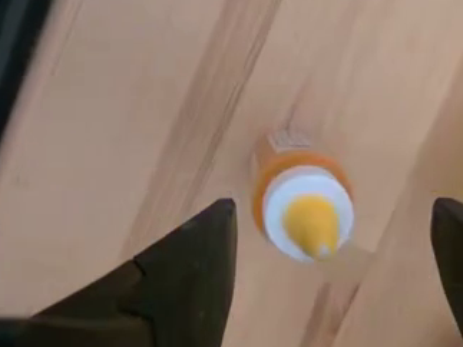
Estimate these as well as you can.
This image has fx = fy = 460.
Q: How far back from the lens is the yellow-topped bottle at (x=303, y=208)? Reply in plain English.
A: 0.131 meters or so.
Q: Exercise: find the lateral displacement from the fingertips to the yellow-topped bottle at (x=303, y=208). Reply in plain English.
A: Roughly 0.007 meters left for the yellow-topped bottle at (x=303, y=208).
